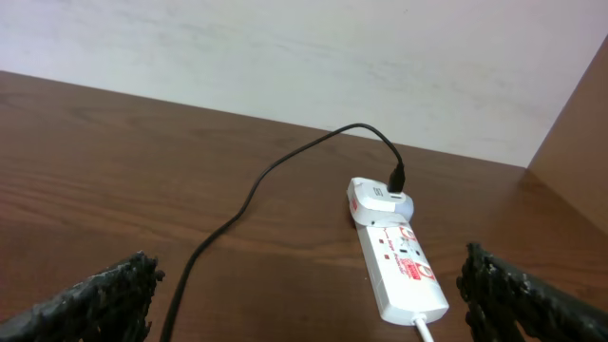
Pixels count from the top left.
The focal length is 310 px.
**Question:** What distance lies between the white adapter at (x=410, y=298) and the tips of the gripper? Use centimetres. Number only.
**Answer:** 21.5

